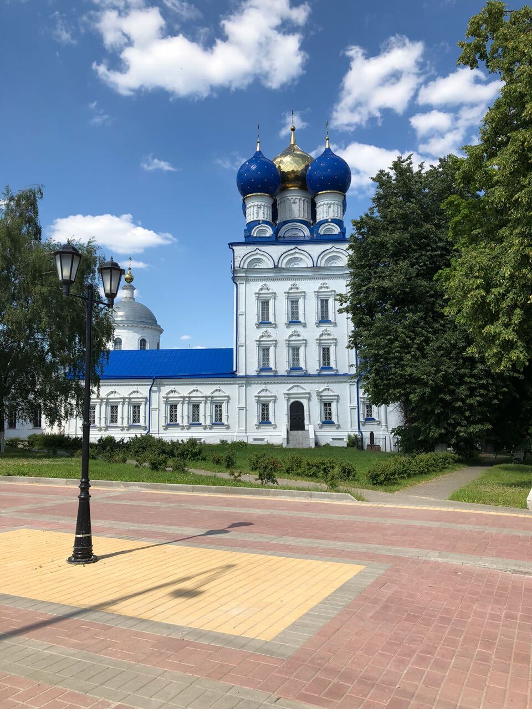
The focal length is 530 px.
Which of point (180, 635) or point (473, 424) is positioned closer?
point (180, 635)

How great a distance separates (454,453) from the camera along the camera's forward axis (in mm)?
21750

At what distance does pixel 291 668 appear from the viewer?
3.98m

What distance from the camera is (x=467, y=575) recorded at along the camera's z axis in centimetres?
641

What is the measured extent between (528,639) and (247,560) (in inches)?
140

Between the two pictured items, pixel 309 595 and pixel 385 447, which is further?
pixel 385 447

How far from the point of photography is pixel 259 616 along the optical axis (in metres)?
5.01

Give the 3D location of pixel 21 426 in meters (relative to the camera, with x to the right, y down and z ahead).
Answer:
(-18.98, 5.58, 40.97)

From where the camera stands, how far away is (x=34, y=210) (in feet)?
92.6

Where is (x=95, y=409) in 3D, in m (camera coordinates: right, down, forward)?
(-12.79, 4.14, 39.53)

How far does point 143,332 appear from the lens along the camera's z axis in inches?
2050

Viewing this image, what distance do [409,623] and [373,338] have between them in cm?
1893

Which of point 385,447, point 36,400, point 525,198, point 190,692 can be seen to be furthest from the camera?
point 385,447

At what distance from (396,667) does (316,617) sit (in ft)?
3.72

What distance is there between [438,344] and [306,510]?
1245 centimetres

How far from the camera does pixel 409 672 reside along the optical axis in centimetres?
392

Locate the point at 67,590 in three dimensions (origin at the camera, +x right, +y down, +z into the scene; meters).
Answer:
(-2.21, 2.63, 5.87)

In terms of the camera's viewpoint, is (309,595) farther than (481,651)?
Yes

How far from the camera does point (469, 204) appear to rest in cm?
1692

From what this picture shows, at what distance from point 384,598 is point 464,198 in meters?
20.1

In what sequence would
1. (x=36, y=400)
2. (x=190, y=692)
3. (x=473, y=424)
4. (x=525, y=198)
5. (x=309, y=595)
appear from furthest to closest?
(x=36, y=400), (x=473, y=424), (x=525, y=198), (x=309, y=595), (x=190, y=692)

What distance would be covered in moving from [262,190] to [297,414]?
704 inches

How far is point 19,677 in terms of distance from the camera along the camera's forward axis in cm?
383
